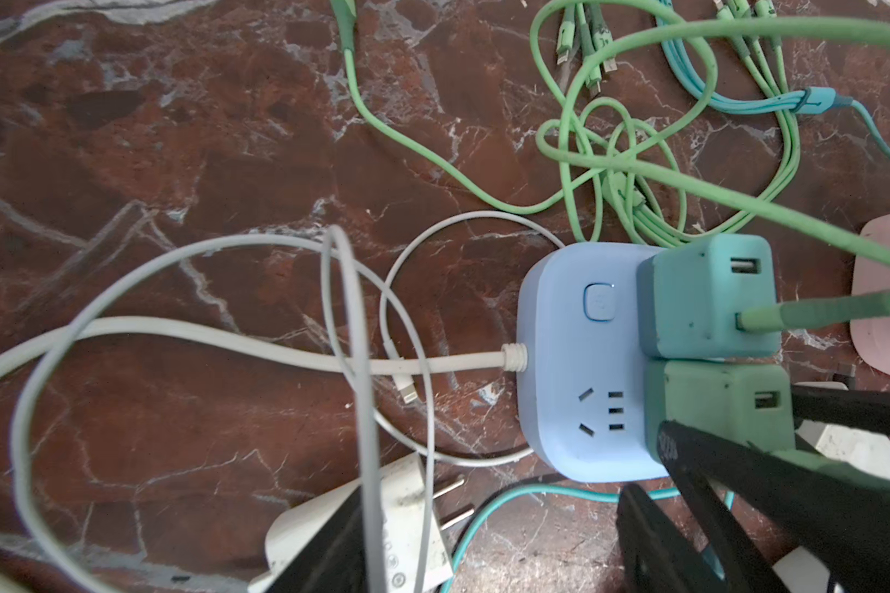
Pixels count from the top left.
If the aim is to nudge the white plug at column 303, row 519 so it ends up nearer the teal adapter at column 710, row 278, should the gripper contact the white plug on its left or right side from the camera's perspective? left
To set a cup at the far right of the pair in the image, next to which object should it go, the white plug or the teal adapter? the teal adapter
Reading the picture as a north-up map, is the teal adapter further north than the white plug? yes
